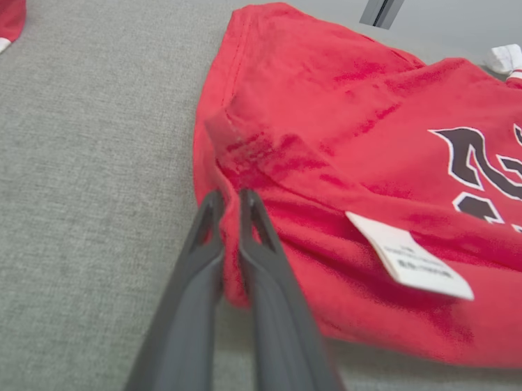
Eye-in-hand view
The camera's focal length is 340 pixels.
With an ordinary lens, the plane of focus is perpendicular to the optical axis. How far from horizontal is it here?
38°
